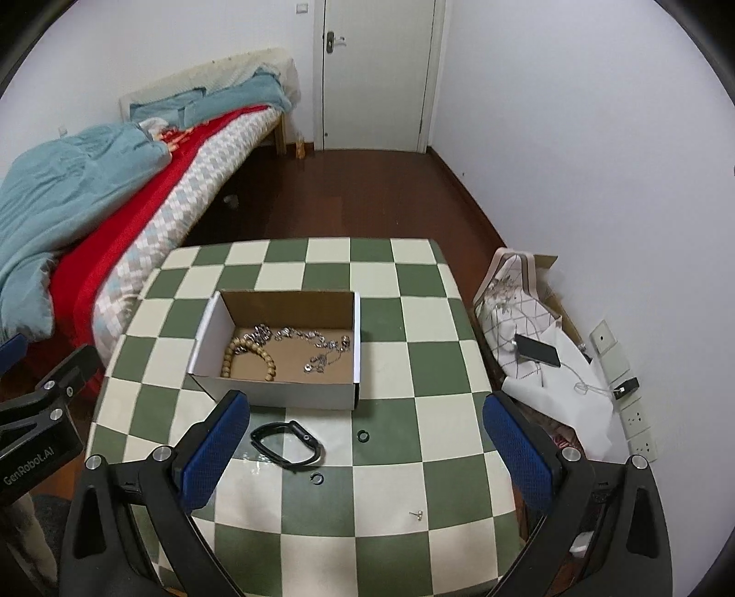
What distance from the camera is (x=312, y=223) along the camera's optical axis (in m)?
1.300

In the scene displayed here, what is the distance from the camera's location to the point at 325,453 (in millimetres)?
273

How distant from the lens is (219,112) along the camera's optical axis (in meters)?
1.241

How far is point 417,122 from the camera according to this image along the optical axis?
1.860 m

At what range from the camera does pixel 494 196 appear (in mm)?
1193

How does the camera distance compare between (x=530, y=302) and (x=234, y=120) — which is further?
(x=234, y=120)

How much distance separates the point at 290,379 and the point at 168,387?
172mm

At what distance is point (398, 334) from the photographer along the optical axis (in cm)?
37.7

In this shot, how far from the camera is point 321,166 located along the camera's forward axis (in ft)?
5.870

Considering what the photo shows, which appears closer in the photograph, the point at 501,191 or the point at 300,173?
the point at 501,191

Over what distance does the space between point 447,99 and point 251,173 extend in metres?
1.476

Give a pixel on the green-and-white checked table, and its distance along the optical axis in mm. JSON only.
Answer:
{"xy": [414, 368], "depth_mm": 345}

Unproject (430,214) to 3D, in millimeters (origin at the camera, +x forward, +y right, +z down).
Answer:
(1425, 347, -523)

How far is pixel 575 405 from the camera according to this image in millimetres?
486

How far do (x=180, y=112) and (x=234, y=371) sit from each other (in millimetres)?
2091

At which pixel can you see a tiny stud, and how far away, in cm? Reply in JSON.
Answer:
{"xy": [418, 515], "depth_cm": 23.2}

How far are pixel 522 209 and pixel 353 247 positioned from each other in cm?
88.5

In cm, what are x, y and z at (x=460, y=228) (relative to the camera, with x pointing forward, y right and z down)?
(136.0, 49.2, -43.4)
